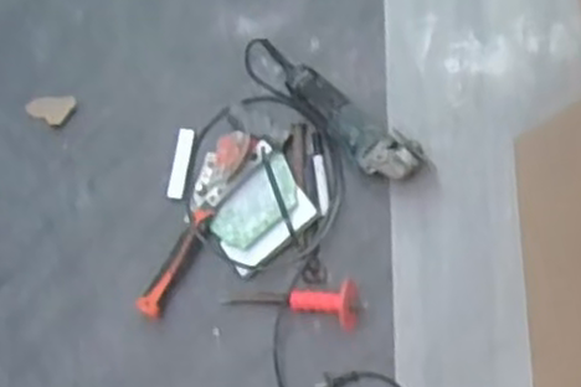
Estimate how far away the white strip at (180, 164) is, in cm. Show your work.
Edge pixels: (188, 128), (173, 200)
Real size: about 11.7 cm
Size in pixels = sqrt((188 - 173)^2 + (200 - 128)^2) = 74 px
Focal length: about 880 px
Depth = focal length * real size / size in pixels = 880 * 11.7 / 74 = 139.1 cm
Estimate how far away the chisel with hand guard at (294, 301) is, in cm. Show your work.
Edge pixels: (226, 300), (355, 327)
Real size: about 20.0 cm
Size in pixels = sqrt((355 - 226)^2 + (327 - 300)^2) = 132 px
Depth = focal length * real size / size in pixels = 880 * 20.0 / 132 = 133.3 cm
